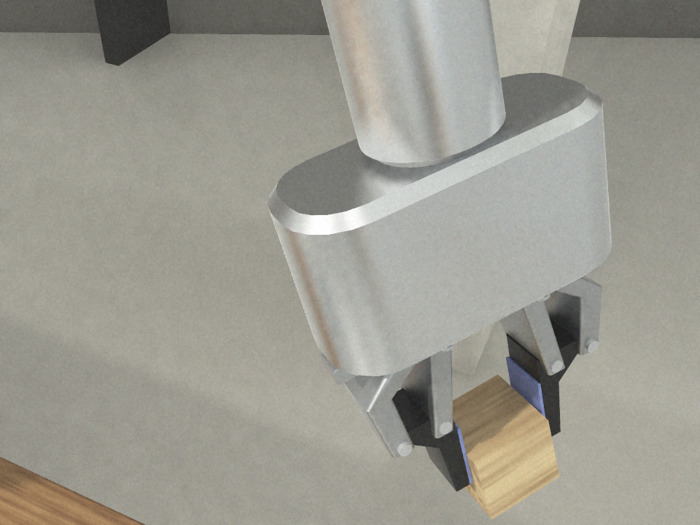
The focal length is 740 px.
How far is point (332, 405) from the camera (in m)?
1.474
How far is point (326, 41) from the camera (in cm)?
275.5
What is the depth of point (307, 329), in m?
1.630
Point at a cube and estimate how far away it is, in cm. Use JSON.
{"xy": [504, 445], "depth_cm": 25.1}
